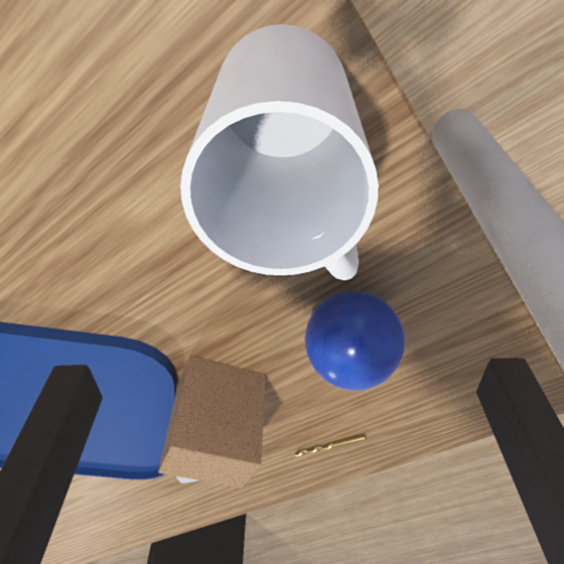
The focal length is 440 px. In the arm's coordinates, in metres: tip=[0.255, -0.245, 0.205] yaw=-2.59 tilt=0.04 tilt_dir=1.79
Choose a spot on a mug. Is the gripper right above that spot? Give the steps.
Mug: pixel (281, 161)
Where the gripper would land: (288, 138)
Gap right in the picture: about -0.003 m
Gap up in the picture: about -0.011 m
Picture right, in the arm's axes = (cos(yaw), sin(yaw)) = (cos(-2.59), sin(-2.59)) = (-0.852, -0.524)
Picture up, in the arm's axes = (-sin(yaw), cos(yaw)) = (0.524, -0.852)
Move = gap right * picture right + gap up * picture up = -0.003 * (-0.852, -0.524) + (-0.011) * (0.524, -0.852) = (-0.003, 0.011) m
Goal = tip + move = (0.255, -0.245) + (-0.003, 0.011) = (0.252, -0.234) m
Distance to move = sqrt((-0.003)^2 + 0.011^2) = 0.011 m
Lined up (within 0.02 m)? 0.011 < 0.02, so yes
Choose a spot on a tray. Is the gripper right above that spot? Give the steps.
Tray: pixel (121, 382)
Where the gripper would land: (288, 138)
Gap right in the picture: about -0.149 m
Gap up in the picture: about -0.219 m
Picture right, in the arm's axes = (cos(yaw), sin(yaw)) = (cos(-2.59), sin(-2.59)) = (-0.852, -0.524)
Picture up, in the arm's axes = (-sin(yaw), cos(yaw)) = (0.524, -0.852)
Move = gap right * picture right + gap up * picture up = -0.149 * (-0.852, -0.524) + (-0.219) * (0.524, -0.852) = (0.012, 0.265) m
Goal = tip + move = (0.255, -0.245) + (0.012, 0.265) = (0.267, 0.020) m
Distance to move = sqrt(0.012^2 + 0.265^2) = 0.265 m
Lined up (within 0.02 m)? 0.265 >= 0.02, so no
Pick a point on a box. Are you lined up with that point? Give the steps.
Box: pixel (216, 424)
Where the gripper would land: (288, 138)
Gap right in the picture: about -0.056 m
Gap up in the picture: about -0.197 m
Picture right, in the arm's axes = (cos(yaw), sin(yaw)) = (cos(-2.59), sin(-2.59)) = (-0.852, -0.524)
Picture up, in the arm's axes = (-sin(yaw), cos(yaw)) = (0.524, -0.852)
Move = gap right * picture right + gap up * picture up = -0.056 * (-0.852, -0.524) + (-0.197) * (0.524, -0.852) = (-0.056, 0.197) m
Goal = tip + move = (0.255, -0.245) + (-0.056, 0.197) = (0.199, -0.048) m
Distance to move = sqrt((-0.056)^2 + 0.197^2) = 0.205 m
Lined up (within 0.02 m)? 0.205 >= 0.02, so no
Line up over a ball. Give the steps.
Ball: pixel (355, 340)
Where the gripper would land: (288, 138)
Gap right in the picture: about 0.040 m
Gap up in the picture: about -0.105 m
Picture right, in the arm's axes = (cos(yaw), sin(yaw)) = (cos(-2.59), sin(-2.59)) = (-0.852, -0.524)
Picture up, in the arm's axes = (-sin(yaw), cos(yaw)) = (0.524, -0.852)
Move = gap right * picture right + gap up * picture up = 0.040 * (-0.852, -0.524) + (-0.105) * (0.524, -0.852) = (-0.089, 0.068) m
Goal = tip + move = (0.255, -0.245) + (-0.089, 0.068) = (0.166, -0.177) m
Distance to move = sqrt((-0.089)^2 + 0.068^2) = 0.112 m
Lined up to begin with (within 0.02 m)? 0.112 >= 0.02, so no
